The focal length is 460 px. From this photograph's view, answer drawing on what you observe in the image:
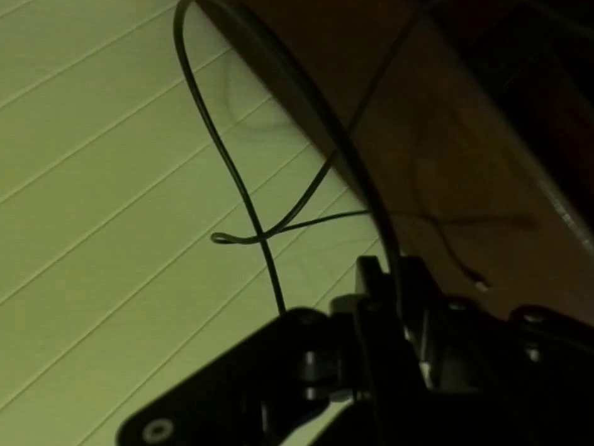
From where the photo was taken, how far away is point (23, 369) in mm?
481

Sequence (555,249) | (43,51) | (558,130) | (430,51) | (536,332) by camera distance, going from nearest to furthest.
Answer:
(536,332)
(430,51)
(555,249)
(558,130)
(43,51)

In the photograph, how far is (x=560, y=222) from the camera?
0.412m

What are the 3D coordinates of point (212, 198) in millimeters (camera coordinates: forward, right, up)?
(574, -104, 30)

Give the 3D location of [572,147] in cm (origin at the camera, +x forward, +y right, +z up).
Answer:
(49.4, 29.9, 8.2)

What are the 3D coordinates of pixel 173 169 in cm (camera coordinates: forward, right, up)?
(56.3, -14.9, 6.5)

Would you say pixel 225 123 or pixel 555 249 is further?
pixel 225 123

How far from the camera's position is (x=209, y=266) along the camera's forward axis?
560 mm

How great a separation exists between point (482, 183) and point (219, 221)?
306 mm

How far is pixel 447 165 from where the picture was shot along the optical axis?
1.527ft

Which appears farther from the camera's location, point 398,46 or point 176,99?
point 176,99

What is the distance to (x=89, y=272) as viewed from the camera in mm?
514

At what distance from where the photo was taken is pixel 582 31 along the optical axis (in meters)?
0.468

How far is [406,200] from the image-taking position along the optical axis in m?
0.546

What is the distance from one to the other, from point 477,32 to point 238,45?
0.988 ft

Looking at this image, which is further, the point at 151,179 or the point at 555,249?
the point at 151,179

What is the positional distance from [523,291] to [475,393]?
0.468 metres

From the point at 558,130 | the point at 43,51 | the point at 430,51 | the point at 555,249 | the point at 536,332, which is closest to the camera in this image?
the point at 536,332

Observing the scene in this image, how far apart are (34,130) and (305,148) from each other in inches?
12.63

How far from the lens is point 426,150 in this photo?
0.470 meters

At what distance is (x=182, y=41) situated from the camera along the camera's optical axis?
59.1 cm

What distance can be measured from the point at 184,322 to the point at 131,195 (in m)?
0.160

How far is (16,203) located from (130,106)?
0.540 feet
